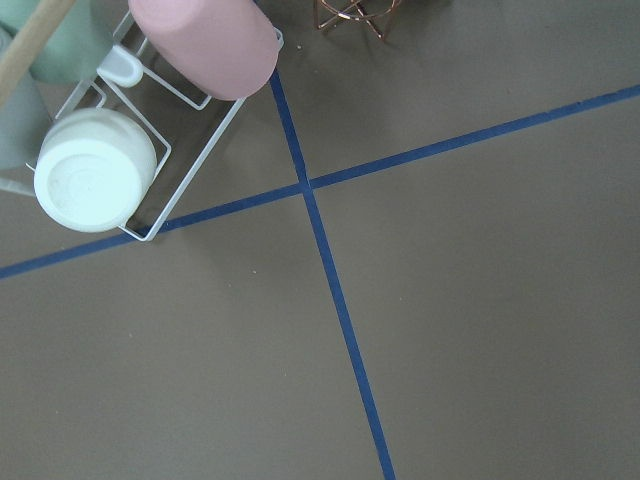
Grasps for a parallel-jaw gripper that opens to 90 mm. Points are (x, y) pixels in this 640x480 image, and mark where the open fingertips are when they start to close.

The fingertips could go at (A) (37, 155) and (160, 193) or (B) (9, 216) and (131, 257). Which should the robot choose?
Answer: A

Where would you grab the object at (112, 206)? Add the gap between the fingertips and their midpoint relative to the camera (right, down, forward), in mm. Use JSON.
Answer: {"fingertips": [[36, 139], [156, 197]], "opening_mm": 83, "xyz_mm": [-139, -46, 288]}

